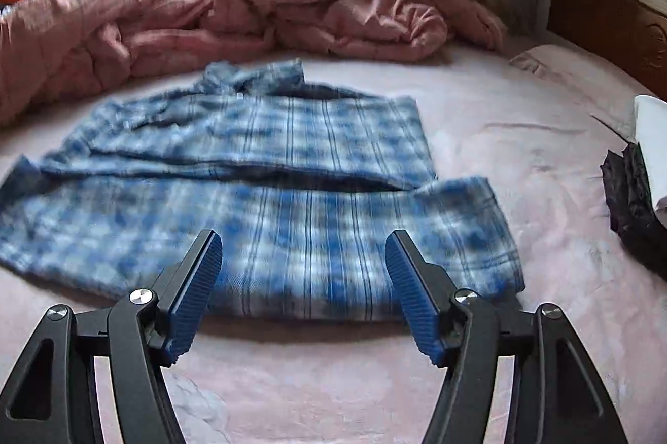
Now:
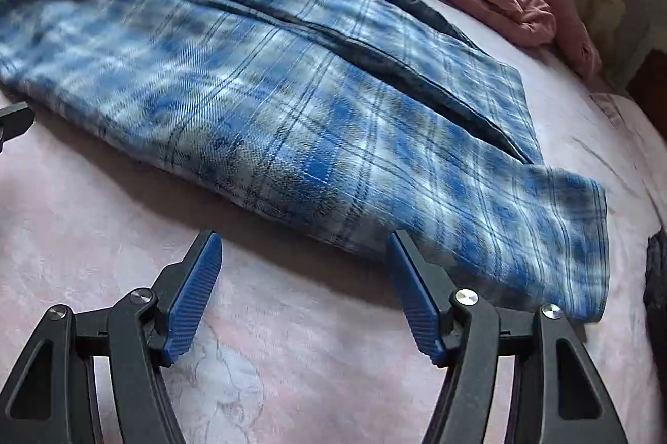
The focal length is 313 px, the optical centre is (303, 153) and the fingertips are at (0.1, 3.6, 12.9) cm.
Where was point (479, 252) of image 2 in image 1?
[347, 289]
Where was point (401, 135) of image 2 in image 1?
[283, 225]
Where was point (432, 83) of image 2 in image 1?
[309, 168]
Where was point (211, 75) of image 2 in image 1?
[150, 234]
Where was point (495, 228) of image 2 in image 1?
[369, 264]
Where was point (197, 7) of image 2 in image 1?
[128, 182]
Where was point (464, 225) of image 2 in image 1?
[333, 274]
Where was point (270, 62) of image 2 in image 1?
[181, 214]
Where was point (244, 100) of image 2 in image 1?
[170, 248]
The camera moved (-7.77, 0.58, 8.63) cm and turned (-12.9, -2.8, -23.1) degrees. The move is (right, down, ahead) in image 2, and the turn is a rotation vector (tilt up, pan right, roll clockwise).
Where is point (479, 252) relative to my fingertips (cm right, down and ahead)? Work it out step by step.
In image 1: (347, 289)
Lens distortion: too large to triangulate
Depth by eye: about 13.3 cm
Right of the camera: about 8.8 cm
Down from the camera: about 5.0 cm
From the fingertips = (right, down, depth) - fingertips = (8.8, 5.0, 13.3) - (0.1, 3.6, 12.9) = (8.7, 1.4, 0.4) cm
Would closing now pinch that exact spot? no
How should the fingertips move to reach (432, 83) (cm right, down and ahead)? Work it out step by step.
In image 1: (309, 168)
Lens distortion: too large to triangulate
Depth by eye: about 24.4 cm
Right of the camera: about 10.9 cm
Down from the camera: about -5.9 cm
From the fingertips = (right, down, depth) - fingertips = (10.9, -5.9, 24.4) - (0.1, 3.6, 12.9) = (10.8, -9.5, 11.5) cm
Would closing now pinch that exact spot? no
